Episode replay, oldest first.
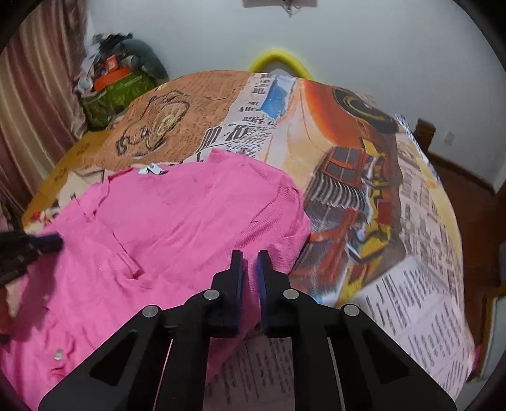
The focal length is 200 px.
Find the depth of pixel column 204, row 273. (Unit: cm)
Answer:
Its depth is about 12.1 centimetres.
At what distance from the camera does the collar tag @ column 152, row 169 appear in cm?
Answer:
Maybe 21.9 centimetres.
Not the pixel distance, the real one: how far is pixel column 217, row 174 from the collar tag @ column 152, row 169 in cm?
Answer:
It comes to 9.8 centimetres.
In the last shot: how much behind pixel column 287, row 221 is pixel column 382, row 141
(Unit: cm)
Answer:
Something like 12.3 centimetres.
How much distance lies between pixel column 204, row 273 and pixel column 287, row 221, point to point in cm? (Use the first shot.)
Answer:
Around 6.5 centimetres.
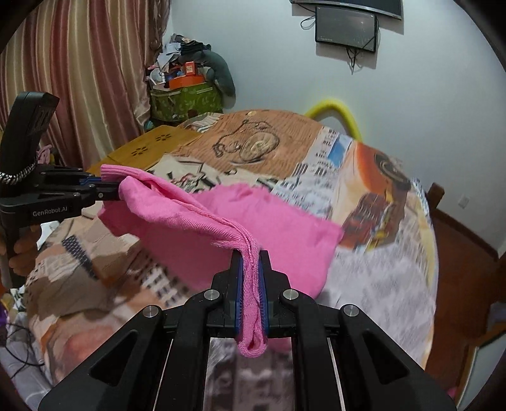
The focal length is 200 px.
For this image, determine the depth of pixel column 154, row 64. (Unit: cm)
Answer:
Close to 135.9 centimetres.
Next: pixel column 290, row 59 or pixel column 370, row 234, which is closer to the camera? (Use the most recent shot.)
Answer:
Pixel column 370, row 234 is closer.
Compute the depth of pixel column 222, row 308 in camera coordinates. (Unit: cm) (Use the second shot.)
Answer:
The depth is 7.4 centimetres.
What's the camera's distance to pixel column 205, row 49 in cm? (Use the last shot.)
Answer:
Approximately 120.8 centimetres.
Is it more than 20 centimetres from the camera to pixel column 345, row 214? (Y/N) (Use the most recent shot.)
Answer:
Y.
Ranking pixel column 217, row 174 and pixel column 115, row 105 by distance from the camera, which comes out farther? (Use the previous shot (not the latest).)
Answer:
Pixel column 115, row 105 sits farther back.
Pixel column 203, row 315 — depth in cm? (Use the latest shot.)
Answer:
Approximately 6.6 centimetres.
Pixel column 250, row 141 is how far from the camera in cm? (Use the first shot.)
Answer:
Roughly 21.3 centimetres from the viewpoint.
